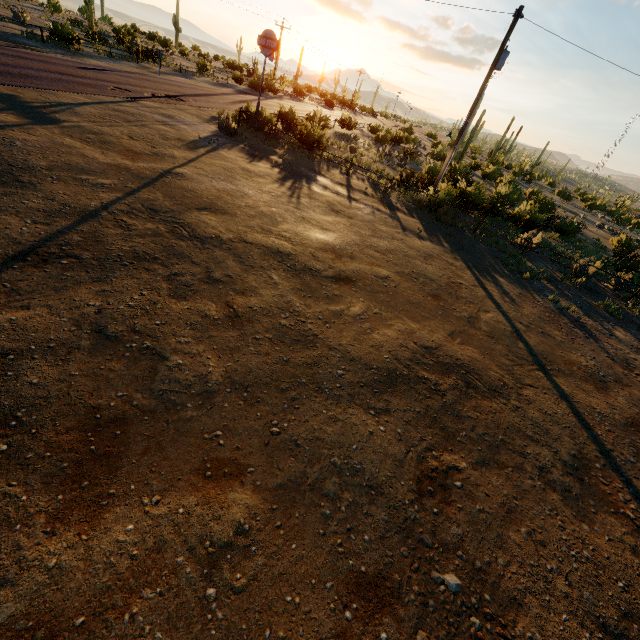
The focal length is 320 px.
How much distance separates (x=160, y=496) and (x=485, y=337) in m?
7.53

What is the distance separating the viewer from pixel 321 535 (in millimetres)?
3432

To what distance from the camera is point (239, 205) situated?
947 cm

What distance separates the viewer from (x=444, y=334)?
740cm

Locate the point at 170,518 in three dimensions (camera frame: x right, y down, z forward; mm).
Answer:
(-1465, 1946, 3137)

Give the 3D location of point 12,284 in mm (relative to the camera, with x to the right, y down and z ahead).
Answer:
(-4613, -533, 4801)

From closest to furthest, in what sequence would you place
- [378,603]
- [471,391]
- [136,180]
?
[378,603], [471,391], [136,180]

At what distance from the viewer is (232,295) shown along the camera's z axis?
6184 mm

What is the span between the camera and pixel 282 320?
19.7ft

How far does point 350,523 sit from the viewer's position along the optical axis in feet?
11.8

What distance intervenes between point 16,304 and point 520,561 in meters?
7.42

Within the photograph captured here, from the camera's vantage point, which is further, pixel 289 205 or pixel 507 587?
pixel 289 205

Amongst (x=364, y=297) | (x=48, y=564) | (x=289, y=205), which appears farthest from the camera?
(x=289, y=205)

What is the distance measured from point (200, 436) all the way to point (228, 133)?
56.1ft

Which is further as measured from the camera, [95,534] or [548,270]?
[548,270]

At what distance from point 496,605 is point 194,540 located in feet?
10.6

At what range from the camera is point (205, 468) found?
362 cm

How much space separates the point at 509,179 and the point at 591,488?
38.4m

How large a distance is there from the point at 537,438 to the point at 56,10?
6974 centimetres

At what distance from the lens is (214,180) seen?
10484 mm

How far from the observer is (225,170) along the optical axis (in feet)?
38.2

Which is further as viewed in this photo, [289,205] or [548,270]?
[548,270]

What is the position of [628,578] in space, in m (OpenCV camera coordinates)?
(3.91, 3.28, 4.05)
